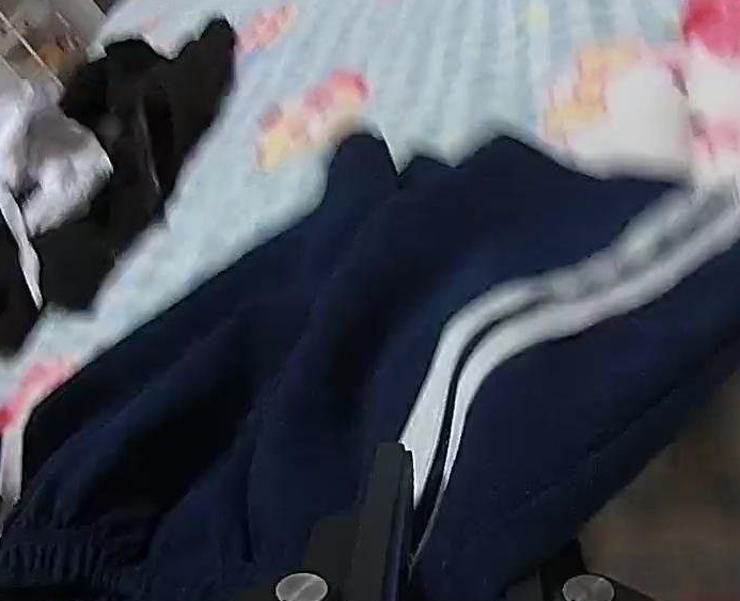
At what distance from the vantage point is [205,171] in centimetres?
53.1

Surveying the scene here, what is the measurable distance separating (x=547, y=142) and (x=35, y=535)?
0.29 metres

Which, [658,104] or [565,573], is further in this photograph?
[658,104]

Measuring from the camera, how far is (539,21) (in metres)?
0.40

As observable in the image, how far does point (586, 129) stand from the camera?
306 millimetres

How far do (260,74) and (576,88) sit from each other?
0.40 meters

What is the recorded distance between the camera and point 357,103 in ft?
1.50

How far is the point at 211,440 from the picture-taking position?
0.24 m

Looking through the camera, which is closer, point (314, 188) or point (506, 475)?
point (506, 475)

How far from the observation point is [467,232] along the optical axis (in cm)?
21.3

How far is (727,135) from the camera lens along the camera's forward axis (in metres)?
0.24

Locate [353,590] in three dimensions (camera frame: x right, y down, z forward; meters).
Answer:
(-0.003, 0.037, 0.078)

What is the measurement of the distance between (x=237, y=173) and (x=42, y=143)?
0.761 ft

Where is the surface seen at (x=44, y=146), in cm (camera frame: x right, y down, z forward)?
(-31.6, -14.5, 56.4)

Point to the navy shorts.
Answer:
(440, 284)

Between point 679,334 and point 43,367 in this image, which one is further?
point 43,367

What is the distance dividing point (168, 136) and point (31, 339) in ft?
0.71

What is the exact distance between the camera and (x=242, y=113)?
1.917 ft
